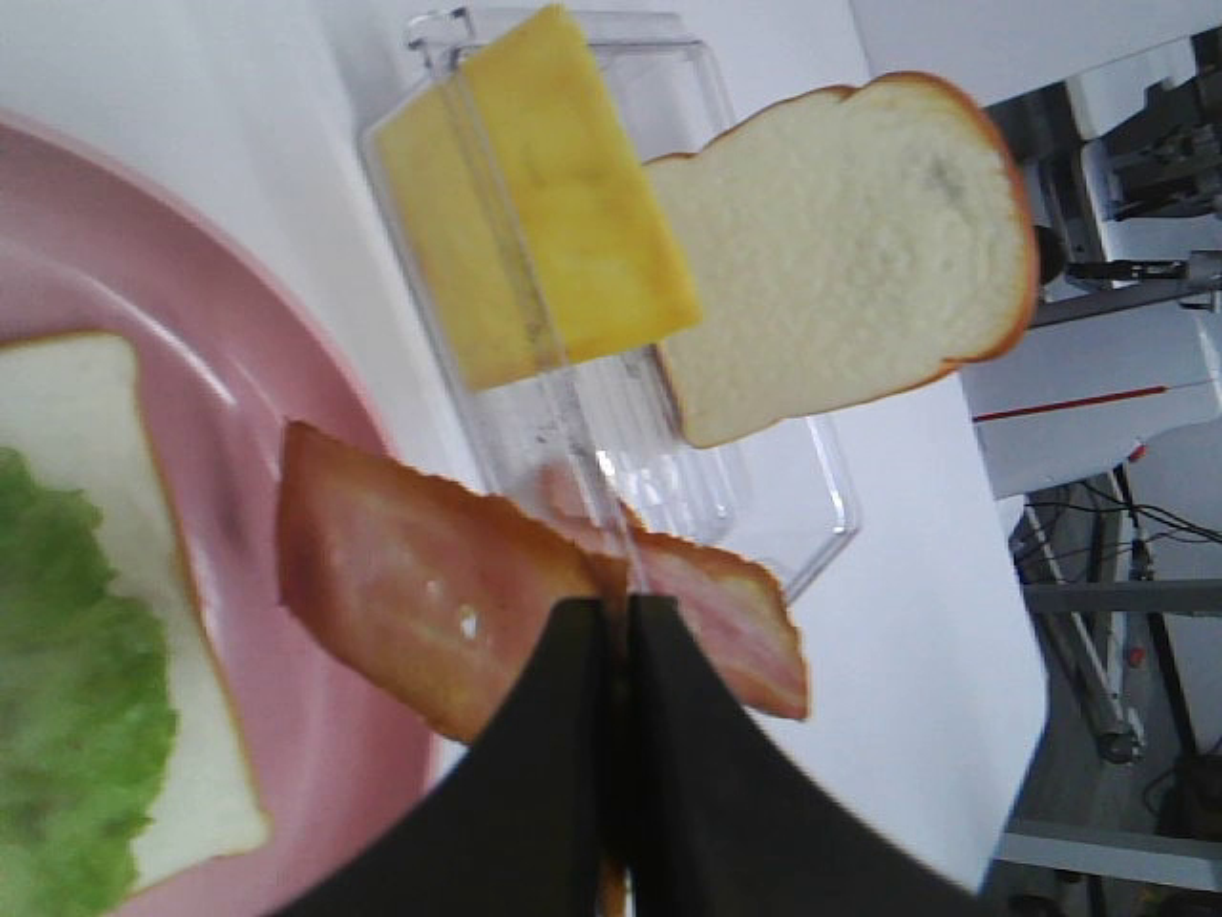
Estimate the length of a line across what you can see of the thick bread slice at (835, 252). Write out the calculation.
True size ~ 10.0 cm
Opposite edges: (791, 100), (876, 395)
Apparent size = sqrt((876 - 791)**2 + (395 - 100)**2) = 307 px
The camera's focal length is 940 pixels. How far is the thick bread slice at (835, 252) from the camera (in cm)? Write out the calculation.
Depth = focal length * true size / apparent size = 940 * 10.0 / 307 = 30.6 cm
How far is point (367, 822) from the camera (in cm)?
21.3
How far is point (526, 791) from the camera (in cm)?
7.5
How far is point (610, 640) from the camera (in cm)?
10.5
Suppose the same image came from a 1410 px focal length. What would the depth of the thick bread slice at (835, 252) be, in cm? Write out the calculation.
Depth = focal length * true size / apparent size = 1410 * 10.0 / 307 = 45.9 cm
